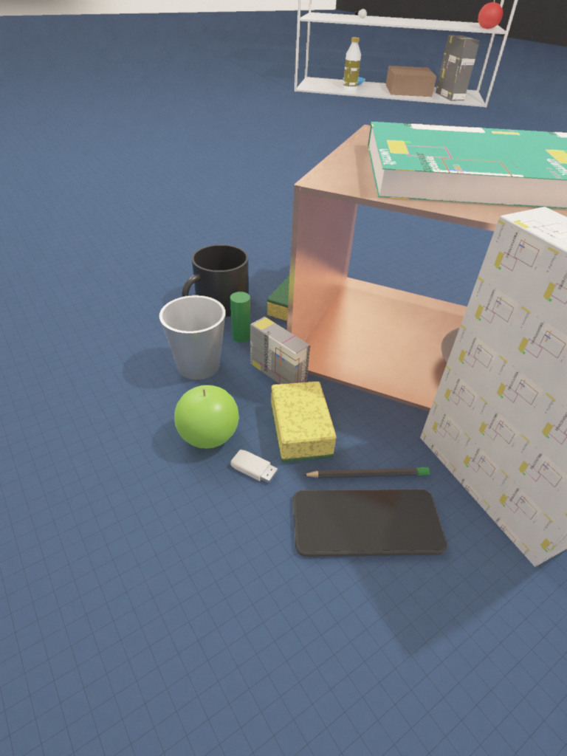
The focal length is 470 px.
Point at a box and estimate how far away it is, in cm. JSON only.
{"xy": [278, 352], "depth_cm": 59.5}
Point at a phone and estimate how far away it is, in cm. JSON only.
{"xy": [367, 523], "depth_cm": 47.1}
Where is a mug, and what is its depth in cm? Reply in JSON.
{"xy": [218, 280], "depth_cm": 69.4}
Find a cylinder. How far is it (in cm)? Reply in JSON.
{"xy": [241, 317], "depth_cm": 66.3}
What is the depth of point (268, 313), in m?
0.742
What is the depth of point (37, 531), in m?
0.461
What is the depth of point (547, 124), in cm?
169.7
